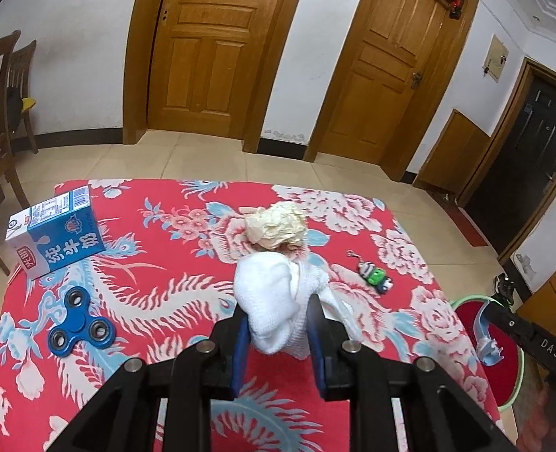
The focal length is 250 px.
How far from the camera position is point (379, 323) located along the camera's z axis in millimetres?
237

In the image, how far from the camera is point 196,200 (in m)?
0.318

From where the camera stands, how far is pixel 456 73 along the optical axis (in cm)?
132.1

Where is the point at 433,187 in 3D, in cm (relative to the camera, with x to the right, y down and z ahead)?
(160.7, -41.9, 214.4)

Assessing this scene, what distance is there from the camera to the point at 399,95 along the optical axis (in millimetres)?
1717

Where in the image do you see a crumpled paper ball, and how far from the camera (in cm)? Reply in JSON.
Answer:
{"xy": [275, 226], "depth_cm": 25.7}

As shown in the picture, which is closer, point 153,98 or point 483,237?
point 153,98

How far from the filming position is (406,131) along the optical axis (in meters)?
1.842

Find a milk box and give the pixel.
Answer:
[58, 230]

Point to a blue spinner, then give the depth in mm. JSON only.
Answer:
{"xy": [80, 325], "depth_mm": 145}

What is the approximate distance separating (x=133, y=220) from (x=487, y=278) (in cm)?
214.7

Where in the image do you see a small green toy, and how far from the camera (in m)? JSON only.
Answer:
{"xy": [375, 276], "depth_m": 0.269}

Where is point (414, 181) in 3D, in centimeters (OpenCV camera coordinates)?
(131.3, -44.6, 208.8)

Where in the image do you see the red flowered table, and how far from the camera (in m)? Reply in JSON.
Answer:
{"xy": [158, 293], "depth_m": 0.205}

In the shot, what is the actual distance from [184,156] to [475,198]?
2.885 m

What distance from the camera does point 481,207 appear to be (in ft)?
6.548

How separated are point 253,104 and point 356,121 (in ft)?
2.953

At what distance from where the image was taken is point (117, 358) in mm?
148

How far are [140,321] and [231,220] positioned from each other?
16.7cm

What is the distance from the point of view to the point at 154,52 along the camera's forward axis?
1253 millimetres

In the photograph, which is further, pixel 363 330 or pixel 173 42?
pixel 173 42

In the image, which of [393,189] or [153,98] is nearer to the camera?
[153,98]
